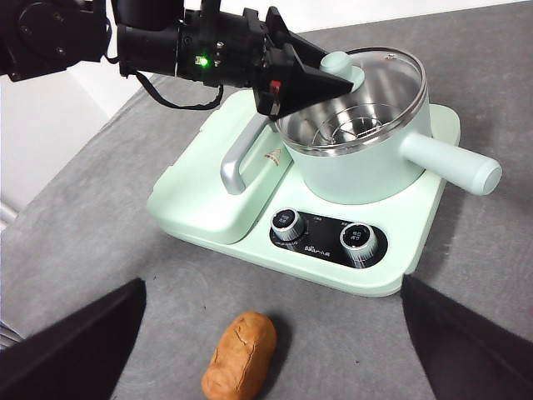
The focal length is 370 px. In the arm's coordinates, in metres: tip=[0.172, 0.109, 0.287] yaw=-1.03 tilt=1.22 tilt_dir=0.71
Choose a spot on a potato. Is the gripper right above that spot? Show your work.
Potato: at (240, 356)
Spot straight below the gripper: below the picture
Error right in the picture ≈ -0.133 m
Error up in the picture ≈ 0.088 m
Picture right, in the arm's axes = (cos(yaw), sin(yaw)) = (cos(-1.03), sin(-1.03)) = (0.515, -0.857)
Picture up, in the arm's axes = (-sin(yaw), cos(yaw)) = (0.857, 0.515)
Move = error right * picture right + error up * picture up = -0.133 * (0.515, -0.857) + 0.088 * (0.857, 0.515) = (0.007, 0.159) m
Target = tip + move = (0.172, 0.109) + (0.007, 0.159) = (0.179, 0.268) m
Length of the move = sqrt(0.007^2 + 0.159^2) = 0.159 m
Lined up (within 0.02 m)? 0.159 >= 0.02, so no
